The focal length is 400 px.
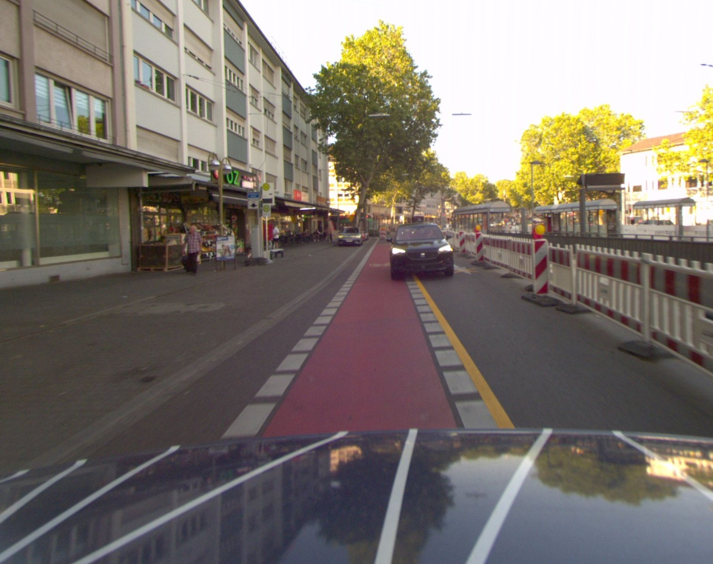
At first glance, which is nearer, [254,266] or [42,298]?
[42,298]

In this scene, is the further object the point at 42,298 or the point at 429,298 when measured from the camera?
the point at 42,298

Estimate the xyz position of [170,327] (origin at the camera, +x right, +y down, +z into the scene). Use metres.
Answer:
(-3.17, 0.74, 7.74)

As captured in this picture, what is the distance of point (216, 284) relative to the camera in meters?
12.8

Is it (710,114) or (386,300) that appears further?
(710,114)

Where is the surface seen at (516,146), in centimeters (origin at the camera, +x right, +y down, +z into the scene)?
(3150, -2630, 7131)

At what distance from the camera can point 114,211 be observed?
14.9 m

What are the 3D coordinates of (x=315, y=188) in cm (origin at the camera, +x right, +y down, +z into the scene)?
(-425, -1046, 4417)

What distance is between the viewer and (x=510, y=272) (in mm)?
10316

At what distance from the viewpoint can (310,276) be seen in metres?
14.5

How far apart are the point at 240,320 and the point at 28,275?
747 centimetres

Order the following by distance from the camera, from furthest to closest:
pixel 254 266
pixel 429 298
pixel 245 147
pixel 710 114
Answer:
pixel 710 114 → pixel 245 147 → pixel 254 266 → pixel 429 298

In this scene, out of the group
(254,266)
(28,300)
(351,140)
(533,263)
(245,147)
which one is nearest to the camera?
(533,263)

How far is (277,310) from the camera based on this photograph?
28.8 ft

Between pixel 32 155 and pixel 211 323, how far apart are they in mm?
7405

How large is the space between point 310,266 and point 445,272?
7.38 meters

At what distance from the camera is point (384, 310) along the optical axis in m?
8.07

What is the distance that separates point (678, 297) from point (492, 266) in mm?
9165

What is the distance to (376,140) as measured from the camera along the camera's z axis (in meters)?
36.9

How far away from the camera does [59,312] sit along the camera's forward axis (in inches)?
352

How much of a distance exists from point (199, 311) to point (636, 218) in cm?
6697

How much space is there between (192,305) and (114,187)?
6.08 meters

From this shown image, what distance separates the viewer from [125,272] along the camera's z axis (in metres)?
15.5
